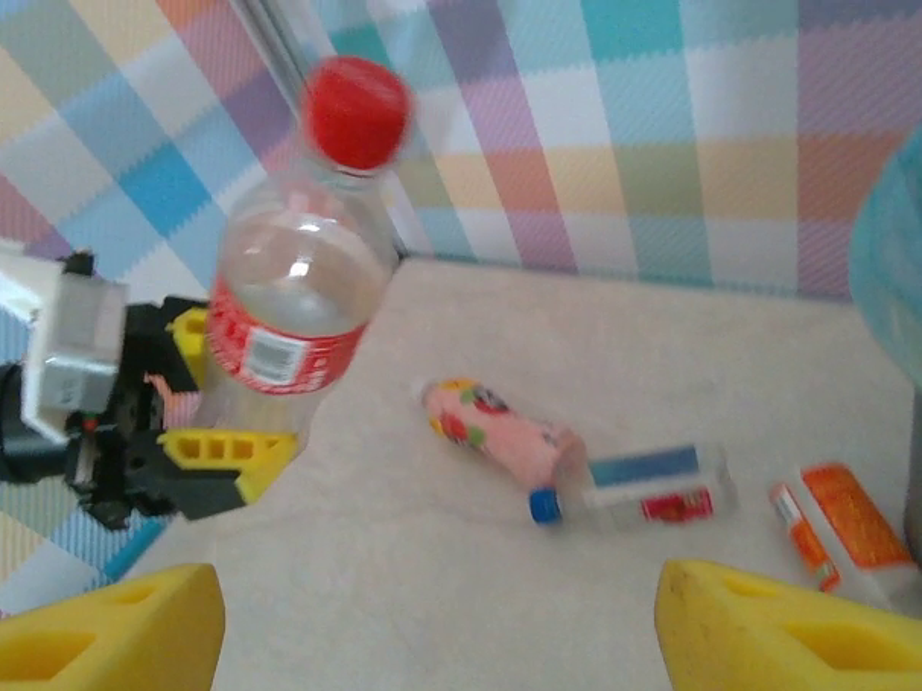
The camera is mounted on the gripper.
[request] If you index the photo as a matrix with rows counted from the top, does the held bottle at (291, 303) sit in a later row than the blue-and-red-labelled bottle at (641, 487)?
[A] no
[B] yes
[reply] A
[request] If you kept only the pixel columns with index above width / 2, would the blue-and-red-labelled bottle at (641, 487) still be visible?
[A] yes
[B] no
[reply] A
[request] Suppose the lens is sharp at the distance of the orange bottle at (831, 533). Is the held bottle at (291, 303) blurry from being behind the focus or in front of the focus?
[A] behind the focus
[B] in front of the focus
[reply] B
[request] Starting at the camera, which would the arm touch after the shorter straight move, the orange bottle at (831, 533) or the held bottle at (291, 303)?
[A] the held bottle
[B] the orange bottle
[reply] A
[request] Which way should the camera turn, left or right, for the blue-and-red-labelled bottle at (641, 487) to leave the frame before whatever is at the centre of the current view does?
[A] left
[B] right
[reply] A
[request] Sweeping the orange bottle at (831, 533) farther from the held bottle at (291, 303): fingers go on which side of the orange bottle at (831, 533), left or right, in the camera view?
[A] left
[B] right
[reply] A
